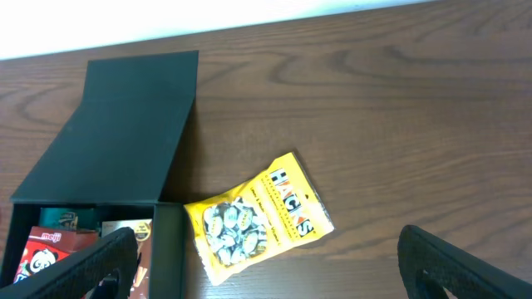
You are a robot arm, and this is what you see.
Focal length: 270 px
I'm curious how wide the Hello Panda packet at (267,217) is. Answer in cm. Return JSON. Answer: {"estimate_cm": 10.0}
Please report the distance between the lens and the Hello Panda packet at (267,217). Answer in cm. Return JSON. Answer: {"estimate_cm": 33.7}
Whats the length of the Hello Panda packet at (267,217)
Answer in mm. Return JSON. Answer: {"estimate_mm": 170}
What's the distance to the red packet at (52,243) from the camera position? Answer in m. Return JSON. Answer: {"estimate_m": 0.307}
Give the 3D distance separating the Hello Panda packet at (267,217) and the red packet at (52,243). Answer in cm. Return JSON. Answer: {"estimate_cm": 25.0}
